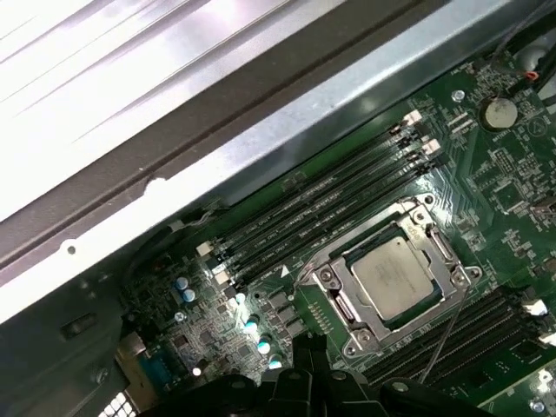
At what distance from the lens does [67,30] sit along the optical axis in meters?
0.25

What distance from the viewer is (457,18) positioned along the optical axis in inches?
2.88

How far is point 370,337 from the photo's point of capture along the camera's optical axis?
0.707ft

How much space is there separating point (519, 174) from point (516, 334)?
0.10 metres

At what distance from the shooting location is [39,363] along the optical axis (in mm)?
119

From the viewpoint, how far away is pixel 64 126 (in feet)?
0.82

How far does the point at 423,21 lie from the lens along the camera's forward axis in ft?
0.24

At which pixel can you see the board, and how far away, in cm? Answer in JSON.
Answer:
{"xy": [504, 174], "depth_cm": 22.0}

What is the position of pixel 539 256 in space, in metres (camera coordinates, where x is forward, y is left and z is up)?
(0.219, -0.170, -0.027)

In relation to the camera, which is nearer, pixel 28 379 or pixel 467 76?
pixel 28 379

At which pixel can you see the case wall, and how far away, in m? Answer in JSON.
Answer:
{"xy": [261, 114], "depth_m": 0.074}

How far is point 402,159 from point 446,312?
10.2 centimetres

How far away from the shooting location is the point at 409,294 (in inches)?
8.39

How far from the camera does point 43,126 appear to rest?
0.25 m

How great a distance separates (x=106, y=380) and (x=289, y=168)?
6.05 inches

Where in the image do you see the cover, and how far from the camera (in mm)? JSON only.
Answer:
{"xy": [352, 300], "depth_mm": 215}

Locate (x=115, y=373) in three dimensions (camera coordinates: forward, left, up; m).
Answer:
(0.190, 0.089, -0.088)

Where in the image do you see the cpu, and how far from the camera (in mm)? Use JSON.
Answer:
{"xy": [396, 274], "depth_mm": 213}

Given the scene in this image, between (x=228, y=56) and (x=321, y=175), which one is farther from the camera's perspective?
(x=228, y=56)

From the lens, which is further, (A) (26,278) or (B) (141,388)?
(B) (141,388)

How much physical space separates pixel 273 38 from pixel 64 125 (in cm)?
16.4
